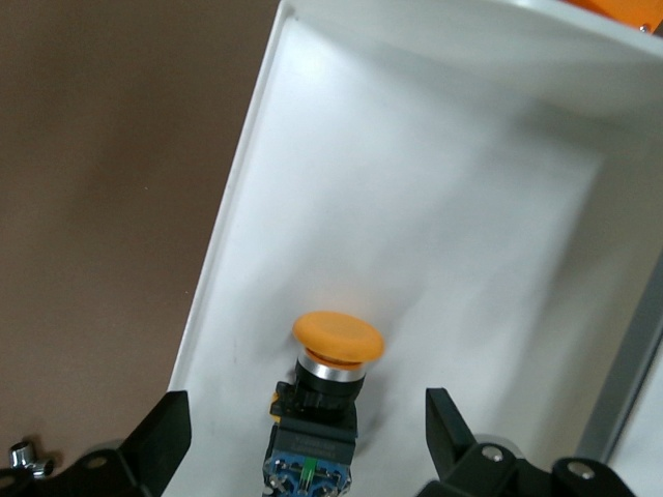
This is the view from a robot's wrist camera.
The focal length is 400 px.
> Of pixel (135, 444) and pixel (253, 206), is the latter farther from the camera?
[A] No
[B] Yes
[B] Yes
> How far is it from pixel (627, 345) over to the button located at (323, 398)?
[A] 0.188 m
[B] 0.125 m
[B] 0.125 m
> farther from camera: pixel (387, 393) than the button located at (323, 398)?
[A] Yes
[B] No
[A] Yes
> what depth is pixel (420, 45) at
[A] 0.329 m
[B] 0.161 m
[B] 0.161 m
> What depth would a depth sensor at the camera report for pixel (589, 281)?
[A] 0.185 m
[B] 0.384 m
[A] 0.185 m
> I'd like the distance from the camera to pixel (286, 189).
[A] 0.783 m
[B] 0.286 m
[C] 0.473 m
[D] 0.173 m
[D] 0.173 m
